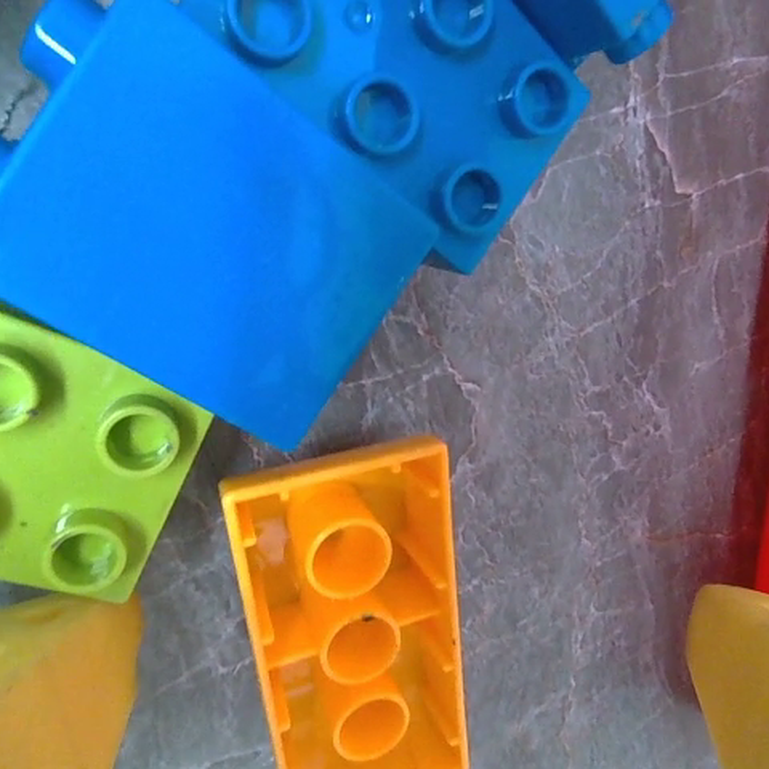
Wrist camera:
the green lego near [45, 457] side relative to gripper (left/right): left
up/down move to align with the green lego near [45, 457] (tool frame): up 1.3 inches
